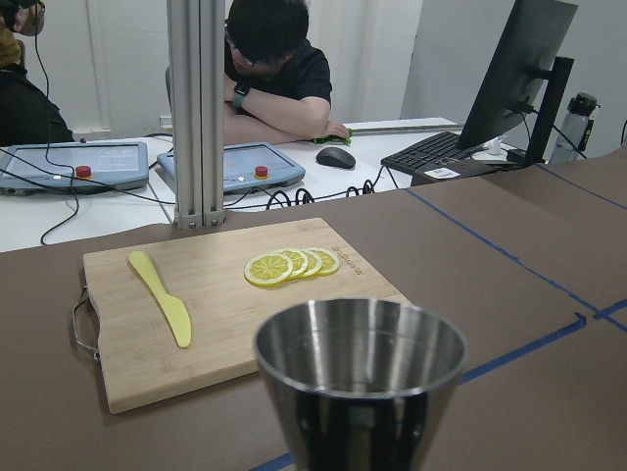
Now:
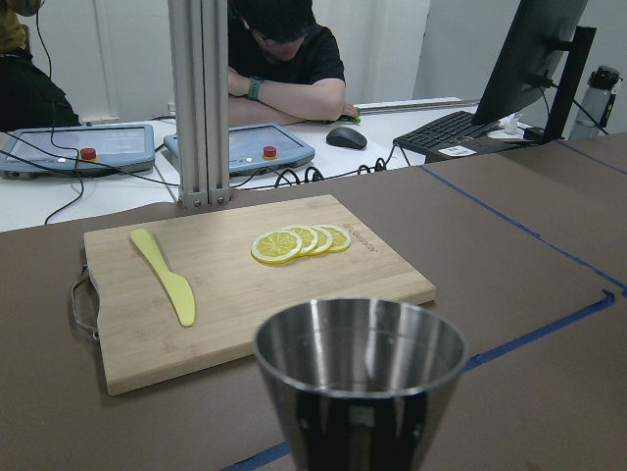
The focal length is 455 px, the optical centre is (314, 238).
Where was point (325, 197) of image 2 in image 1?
[315, 220]
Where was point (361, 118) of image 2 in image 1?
[351, 139]
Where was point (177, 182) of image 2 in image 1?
[171, 200]
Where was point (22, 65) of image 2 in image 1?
[17, 81]
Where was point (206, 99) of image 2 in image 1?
[203, 128]
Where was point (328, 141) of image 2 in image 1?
[318, 161]
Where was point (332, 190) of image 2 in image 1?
[322, 213]
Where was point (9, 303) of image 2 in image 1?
[11, 324]
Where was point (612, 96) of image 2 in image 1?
[590, 122]
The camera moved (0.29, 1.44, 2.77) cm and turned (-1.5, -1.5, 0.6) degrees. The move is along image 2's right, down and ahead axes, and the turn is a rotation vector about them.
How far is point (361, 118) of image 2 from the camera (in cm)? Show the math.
In image 1: (351, 139)
Lens distortion: small
Corrected for the turn = (351, 139) rotated by (1.5, 1.5, -0.6) degrees = (362, 126)
Disparity in y = 126 - 118 = 8 px, too small to triangulate
Depth by eye ~ 140.5 cm
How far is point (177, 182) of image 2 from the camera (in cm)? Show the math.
In image 1: (171, 200)
Lens distortion: small
Corrected for the turn = (171, 200) rotated by (1.5, 1.5, -0.6) degrees = (183, 190)
Disparity in y = 190 - 182 = 8 px, too small to triangulate
Depth by eye ~ 92.7 cm
